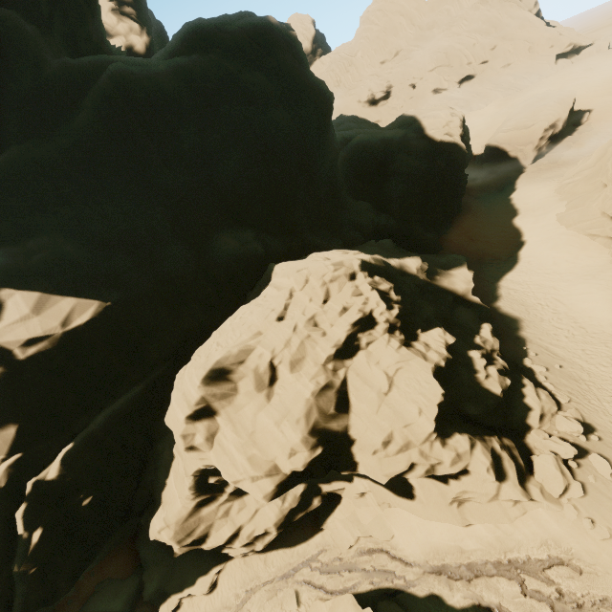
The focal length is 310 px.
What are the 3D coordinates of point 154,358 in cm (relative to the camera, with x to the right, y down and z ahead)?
(-889, 306, 1795)

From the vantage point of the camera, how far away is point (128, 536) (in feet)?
59.8

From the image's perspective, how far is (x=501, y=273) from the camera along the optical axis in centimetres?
2781

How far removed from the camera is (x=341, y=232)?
28.6m

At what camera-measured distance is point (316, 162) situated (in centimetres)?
2636

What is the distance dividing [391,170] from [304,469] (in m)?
32.2

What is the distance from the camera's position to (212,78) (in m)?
24.5

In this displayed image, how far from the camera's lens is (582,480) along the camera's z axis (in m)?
13.1

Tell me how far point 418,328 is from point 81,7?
125ft

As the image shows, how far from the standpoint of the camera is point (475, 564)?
42.3ft

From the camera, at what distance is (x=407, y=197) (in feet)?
106

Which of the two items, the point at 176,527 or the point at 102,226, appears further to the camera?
the point at 102,226

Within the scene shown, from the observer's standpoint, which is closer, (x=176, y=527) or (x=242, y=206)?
(x=176, y=527)

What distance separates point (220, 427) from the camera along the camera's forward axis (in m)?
11.6

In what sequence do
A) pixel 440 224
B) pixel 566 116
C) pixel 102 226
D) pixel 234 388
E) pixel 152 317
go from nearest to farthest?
pixel 234 388 → pixel 152 317 → pixel 102 226 → pixel 440 224 → pixel 566 116

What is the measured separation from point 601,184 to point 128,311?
35.5m

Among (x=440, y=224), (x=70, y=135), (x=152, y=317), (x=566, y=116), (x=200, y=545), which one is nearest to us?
(x=200, y=545)

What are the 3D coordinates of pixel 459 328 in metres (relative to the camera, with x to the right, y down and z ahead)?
(9.45, 1.38, 18.84)

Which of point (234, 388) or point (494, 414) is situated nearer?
point (234, 388)

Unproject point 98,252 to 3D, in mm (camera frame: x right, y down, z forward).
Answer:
(-12394, -3163, 18234)

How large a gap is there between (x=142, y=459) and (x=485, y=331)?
21418 millimetres

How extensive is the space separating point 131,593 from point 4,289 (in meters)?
17.8

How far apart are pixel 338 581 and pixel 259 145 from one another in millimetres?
27643
